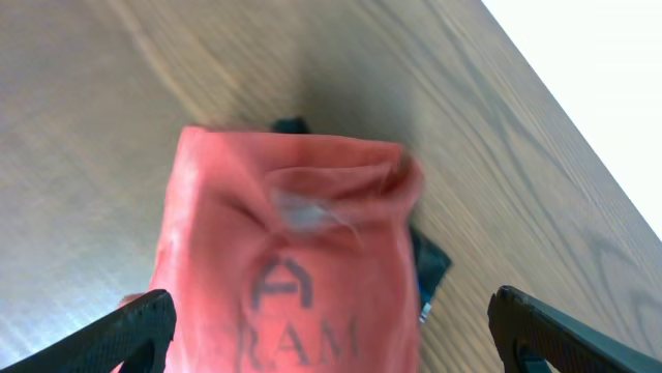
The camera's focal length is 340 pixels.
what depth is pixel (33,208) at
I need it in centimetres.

21.1 cm.

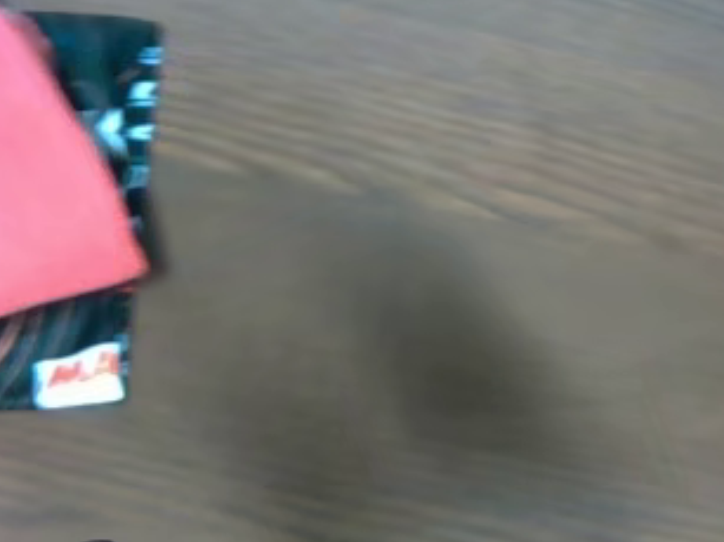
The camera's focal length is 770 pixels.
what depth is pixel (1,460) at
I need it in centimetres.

33.6 cm.

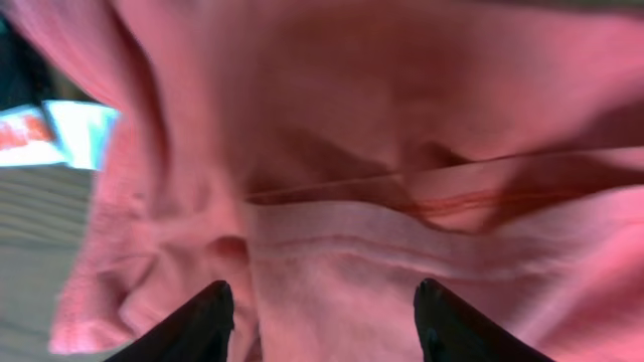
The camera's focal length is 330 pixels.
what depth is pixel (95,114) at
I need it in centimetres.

14.1 cm.

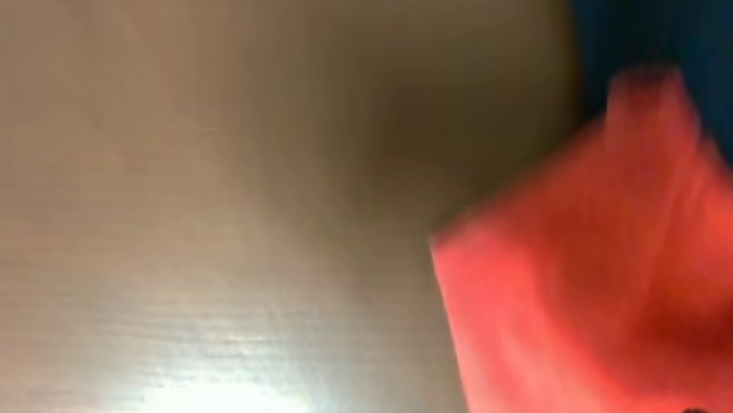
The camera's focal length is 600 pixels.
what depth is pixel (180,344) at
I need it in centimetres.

19.5 cm.

